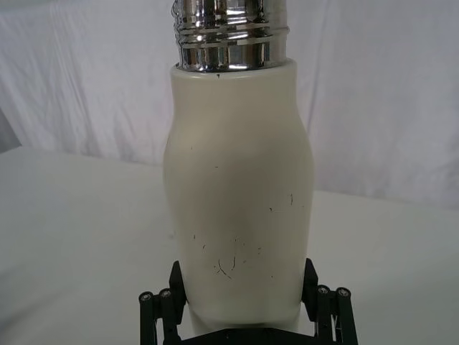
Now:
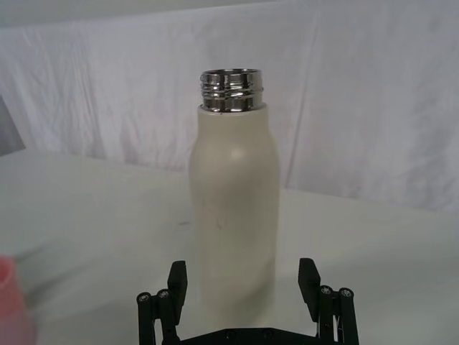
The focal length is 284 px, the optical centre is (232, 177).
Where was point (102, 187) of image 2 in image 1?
[91, 191]
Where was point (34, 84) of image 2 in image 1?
[20, 76]
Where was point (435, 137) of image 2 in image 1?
out of view
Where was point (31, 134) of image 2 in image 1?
[24, 130]
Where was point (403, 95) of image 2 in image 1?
[445, 72]
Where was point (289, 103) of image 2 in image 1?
[300, 88]
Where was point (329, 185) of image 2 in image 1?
[349, 183]
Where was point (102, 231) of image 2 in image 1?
[82, 247]
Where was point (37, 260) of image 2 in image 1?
[3, 288]
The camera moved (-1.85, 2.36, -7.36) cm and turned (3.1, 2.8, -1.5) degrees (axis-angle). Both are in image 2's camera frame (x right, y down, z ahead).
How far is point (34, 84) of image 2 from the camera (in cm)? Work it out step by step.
Same point in image 1: (20, 76)
Lens distortion: small
Corrected for the turn = (20, 76) rotated by (-3.1, -2.8, 1.5) degrees = (4, 84)
Parallax in x = 4 - 34 = -30 px
Pixels from centre = 4 - 232 = -228 px
Depth = (focal length * move right - pixels from centre * move ahead) / parallax = (284 * (-1.85) - (-228) * (-7.36)) / (-30) = (-525.4 - 1678.08) / (-30) = -2203.48 / (-30) = 73.4 cm
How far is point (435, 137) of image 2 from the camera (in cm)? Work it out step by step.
Same point in image 1: out of view, so can't triangulate
Estimated depth: about 44.4 cm
